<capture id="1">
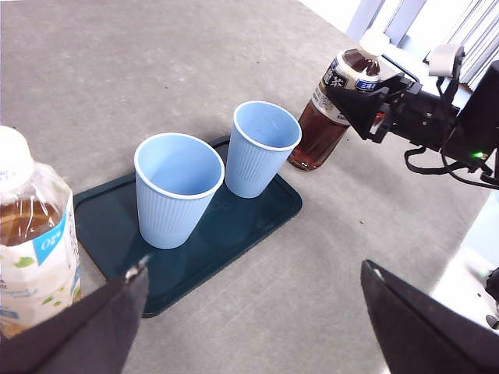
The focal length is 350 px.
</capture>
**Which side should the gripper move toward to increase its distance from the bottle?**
left

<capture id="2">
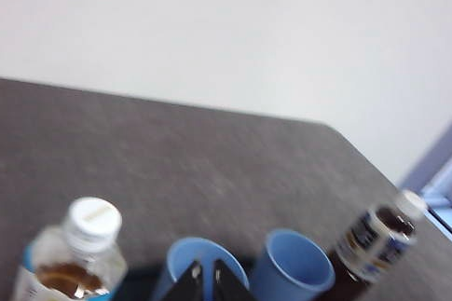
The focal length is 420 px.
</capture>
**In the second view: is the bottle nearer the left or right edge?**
right

